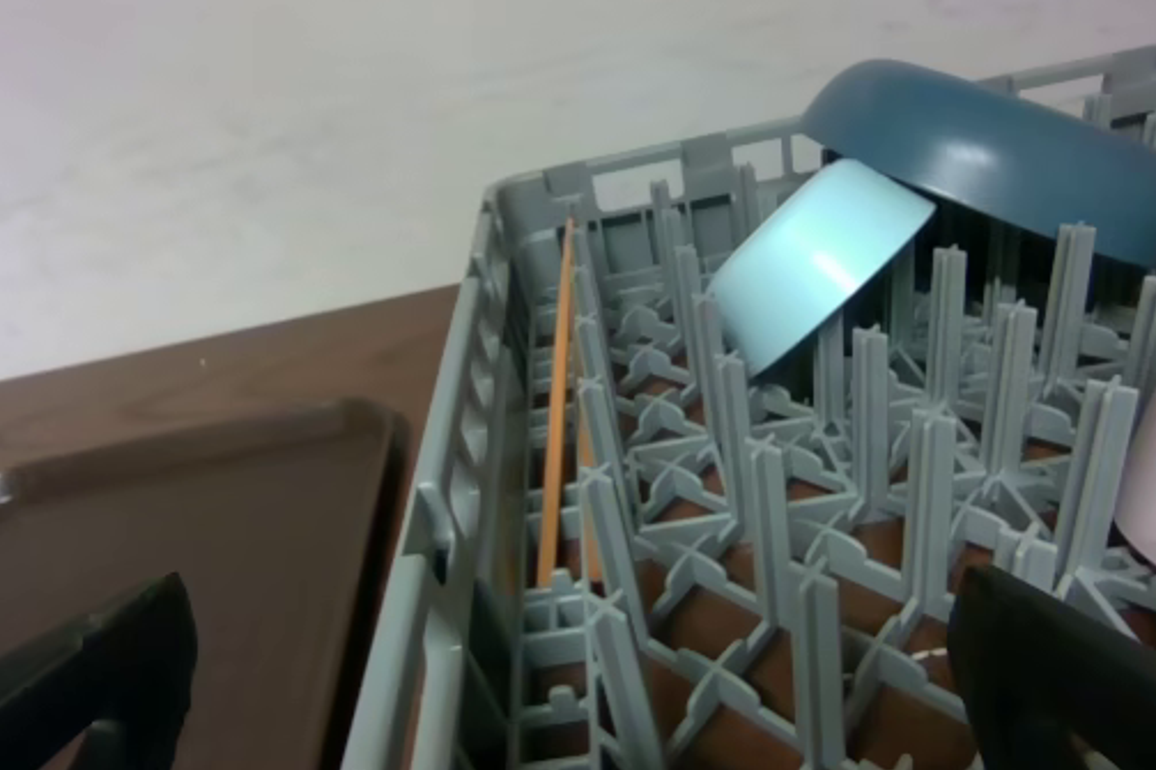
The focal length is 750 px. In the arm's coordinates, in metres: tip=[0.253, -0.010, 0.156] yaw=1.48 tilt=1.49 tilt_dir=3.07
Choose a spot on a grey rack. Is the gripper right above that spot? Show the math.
Grey rack: at (725, 545)
Going straight down, the gripper lands: below the image
Gap right in the image ≈ 0.029 m
Gap up in the image ≈ 0.164 m
Image right, in the arm's axes = (cos(yaw), sin(yaw)) = (cos(1.48), sin(1.48)) = (0.091, 0.996)
Image up, in the arm's axes = (-sin(yaw), cos(yaw)) = (-0.996, 0.091)
Move = gap right * image right + gap up * image up = 0.029 * (0.091, 0.996) + 0.164 * (-0.996, 0.091) = (-0.161, 0.044) m
Target = tip + move = (0.253, -0.010) + (-0.161, 0.044) = (0.092, 0.034) m
Length of the move = sqrt((-0.161)^2 + 0.044^2) = 0.167 m
Lined up (within 0.02 m)? 0.167 >= 0.02, so no
